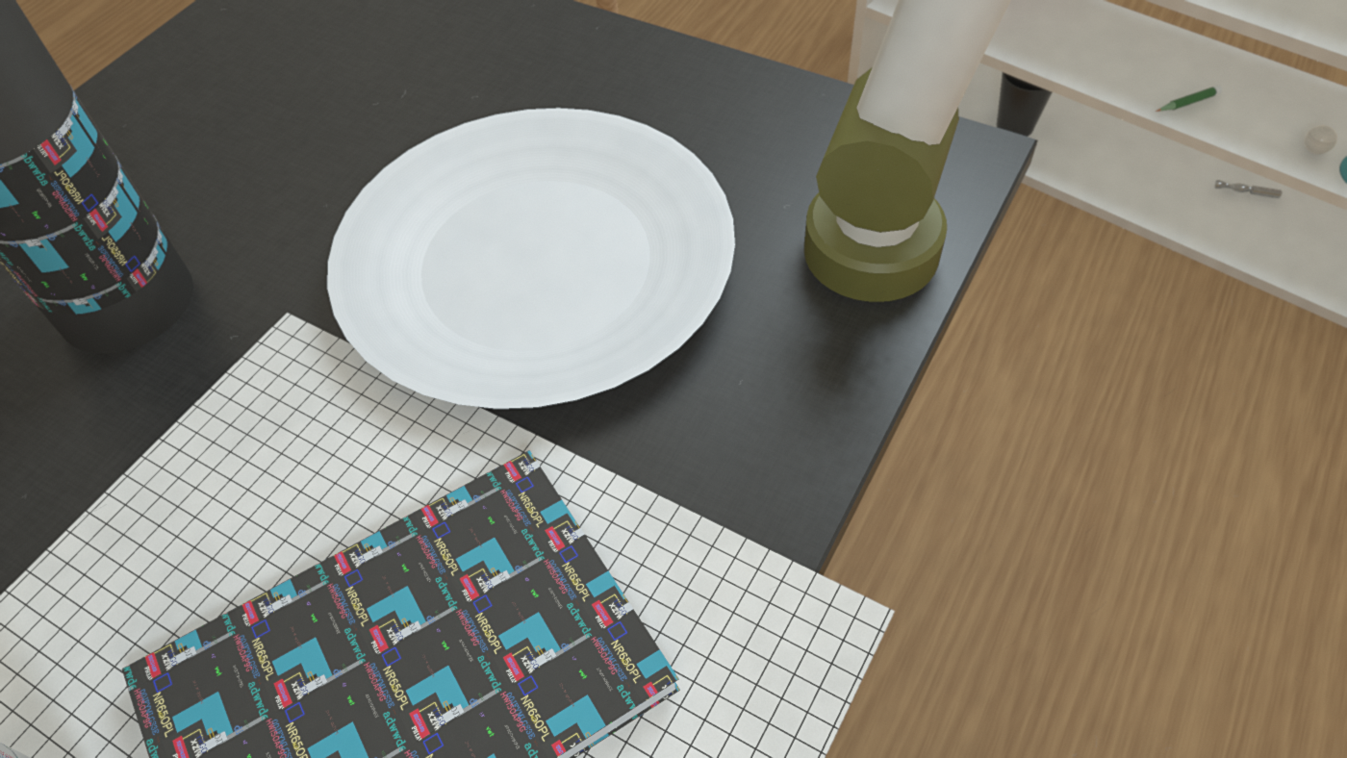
Of the plate near (530, 258) and the point at (35, 193), nearest the camera position is the point at (35, 193).
The point at (431, 606) and the point at (848, 88) differ in depth, and the closer of them is the point at (431, 606).
The scene depth at the book near (419, 644) is 50.5 cm.
